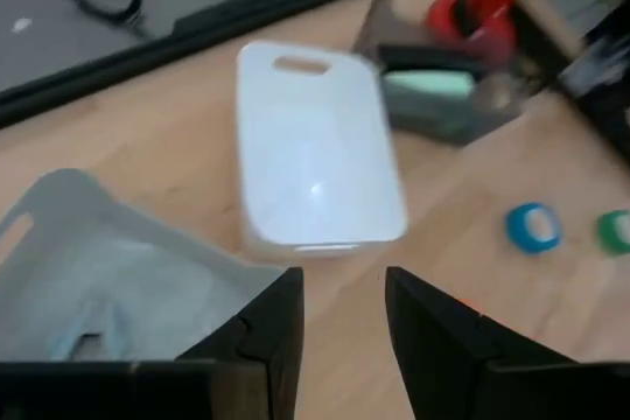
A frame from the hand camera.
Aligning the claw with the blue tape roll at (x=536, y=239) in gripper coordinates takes 0.268 metres to the right and 0.131 metres down.
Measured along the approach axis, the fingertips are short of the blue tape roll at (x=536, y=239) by 0.325 metres.
